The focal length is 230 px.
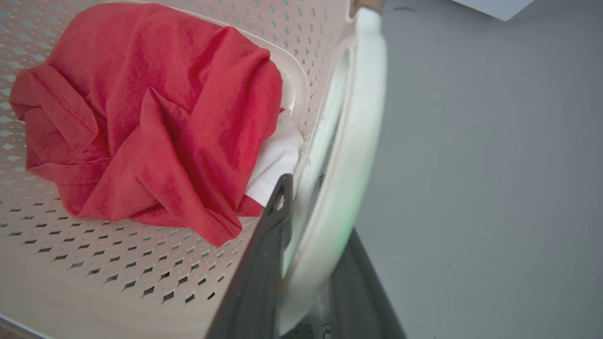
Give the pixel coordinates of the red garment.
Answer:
(156, 108)

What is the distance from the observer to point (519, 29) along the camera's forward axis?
42.5 centimetres

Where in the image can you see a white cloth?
(276, 159)
